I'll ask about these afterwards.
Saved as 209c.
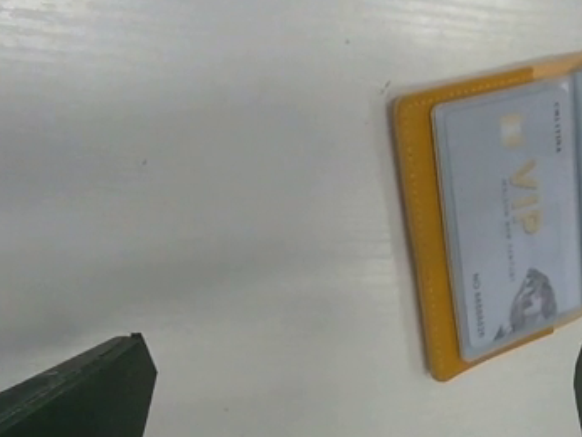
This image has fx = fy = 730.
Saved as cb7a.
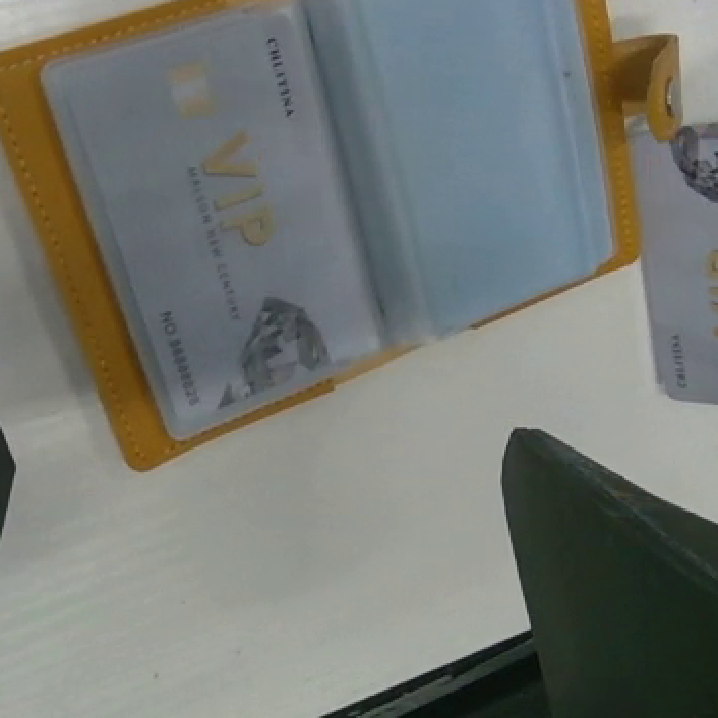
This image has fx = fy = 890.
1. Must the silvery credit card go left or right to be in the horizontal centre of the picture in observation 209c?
Left.
